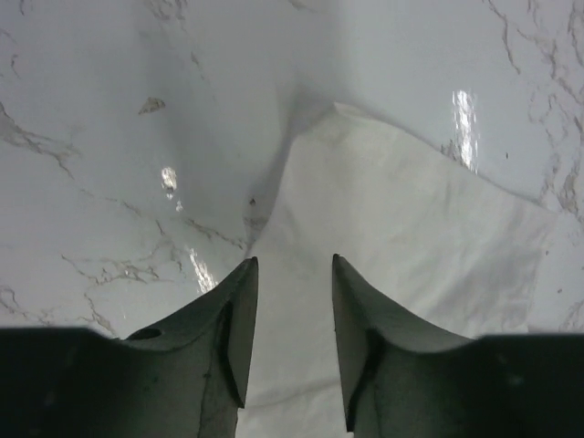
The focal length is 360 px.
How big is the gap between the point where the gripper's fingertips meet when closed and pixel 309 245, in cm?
4.4

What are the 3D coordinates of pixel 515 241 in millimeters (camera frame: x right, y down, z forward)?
(137, 13, 223)

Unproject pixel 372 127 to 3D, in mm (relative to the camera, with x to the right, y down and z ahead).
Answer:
(38, -47, 179)

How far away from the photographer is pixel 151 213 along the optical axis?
0.169 meters

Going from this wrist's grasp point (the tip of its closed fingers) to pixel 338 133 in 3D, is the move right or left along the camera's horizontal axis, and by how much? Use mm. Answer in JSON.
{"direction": "right", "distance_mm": 22}

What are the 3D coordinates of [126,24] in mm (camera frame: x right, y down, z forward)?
(-69, -79, 143)

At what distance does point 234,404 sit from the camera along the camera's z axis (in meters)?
0.099

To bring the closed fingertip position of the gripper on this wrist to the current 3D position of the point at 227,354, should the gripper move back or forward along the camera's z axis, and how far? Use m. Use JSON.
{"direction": "back", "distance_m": 0.062}

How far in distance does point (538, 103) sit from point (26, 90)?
249mm

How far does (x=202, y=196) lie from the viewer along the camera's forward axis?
6.75 inches

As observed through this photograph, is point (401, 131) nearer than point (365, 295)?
No

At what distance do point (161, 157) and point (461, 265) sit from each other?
18.1cm

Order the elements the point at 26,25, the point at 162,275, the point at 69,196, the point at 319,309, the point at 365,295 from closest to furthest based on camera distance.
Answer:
the point at 365,295 < the point at 26,25 < the point at 69,196 < the point at 162,275 < the point at 319,309

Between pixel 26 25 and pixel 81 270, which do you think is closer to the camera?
pixel 26 25

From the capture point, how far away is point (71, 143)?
15.2cm

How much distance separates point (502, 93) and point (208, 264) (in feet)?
0.588

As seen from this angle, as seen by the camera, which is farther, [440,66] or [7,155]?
[440,66]

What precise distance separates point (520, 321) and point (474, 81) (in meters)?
0.167

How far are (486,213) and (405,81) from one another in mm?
94

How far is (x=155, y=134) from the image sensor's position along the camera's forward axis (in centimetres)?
15.8

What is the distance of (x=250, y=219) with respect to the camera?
181 millimetres

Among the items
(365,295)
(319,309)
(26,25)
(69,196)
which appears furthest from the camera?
(319,309)

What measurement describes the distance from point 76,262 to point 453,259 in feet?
0.672

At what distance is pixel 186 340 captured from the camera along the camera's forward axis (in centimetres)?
6.8

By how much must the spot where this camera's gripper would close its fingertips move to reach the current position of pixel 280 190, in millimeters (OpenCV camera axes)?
(-7, -34, 30)

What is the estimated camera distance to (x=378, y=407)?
6.7 cm

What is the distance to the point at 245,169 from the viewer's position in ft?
0.564
